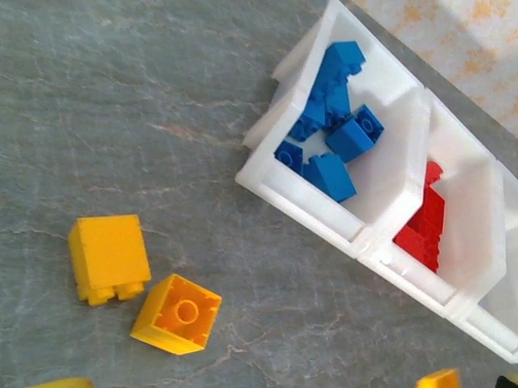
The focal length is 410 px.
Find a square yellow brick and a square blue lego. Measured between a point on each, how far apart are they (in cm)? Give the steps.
Square yellow brick: pixel (108, 246), depth ≈ 21.4 cm
Square blue lego: pixel (327, 173), depth ≈ 33.1 cm
Offset in the image plane ≈ 14.1 cm
Depth offset = 33.1 - 21.4 = 11.7 cm
Total distance = √(offset in the image plane² + depth offset²) = √(14.1² + 11.7²) = 18.3 cm
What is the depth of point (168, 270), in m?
0.263
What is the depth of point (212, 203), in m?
0.298
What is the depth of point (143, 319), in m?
0.225
